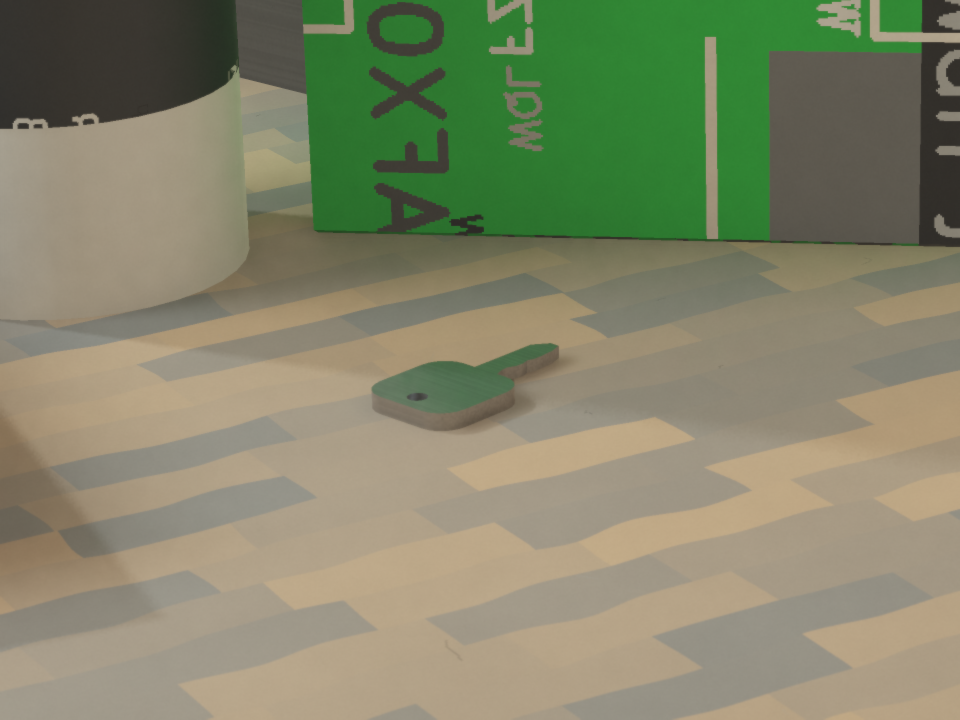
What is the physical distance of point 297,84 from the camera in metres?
0.867

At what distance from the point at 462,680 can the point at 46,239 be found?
0.616ft

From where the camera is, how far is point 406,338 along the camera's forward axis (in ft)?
2.333

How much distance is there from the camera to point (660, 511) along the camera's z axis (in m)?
0.628

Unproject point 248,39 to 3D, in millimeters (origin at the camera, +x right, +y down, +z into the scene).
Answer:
(-56, -77, 875)

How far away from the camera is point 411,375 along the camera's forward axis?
2.240 ft

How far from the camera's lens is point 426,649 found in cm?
58.0

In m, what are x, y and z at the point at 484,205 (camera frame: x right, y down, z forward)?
(0.001, -0.032, 0.763)

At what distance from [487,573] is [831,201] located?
0.572 ft

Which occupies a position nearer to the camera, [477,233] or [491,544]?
[491,544]

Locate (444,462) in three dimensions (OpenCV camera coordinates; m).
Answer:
(-0.006, 0.018, 0.652)

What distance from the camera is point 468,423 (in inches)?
26.28

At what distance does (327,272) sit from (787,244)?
0.096 metres

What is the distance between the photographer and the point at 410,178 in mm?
763

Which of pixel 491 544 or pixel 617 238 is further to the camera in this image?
pixel 617 238

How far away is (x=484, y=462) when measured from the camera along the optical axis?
651mm

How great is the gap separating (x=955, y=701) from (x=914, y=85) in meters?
0.212

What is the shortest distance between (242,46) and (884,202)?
0.195m

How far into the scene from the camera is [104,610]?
1.961 feet

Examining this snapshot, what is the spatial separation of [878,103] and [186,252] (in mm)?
144
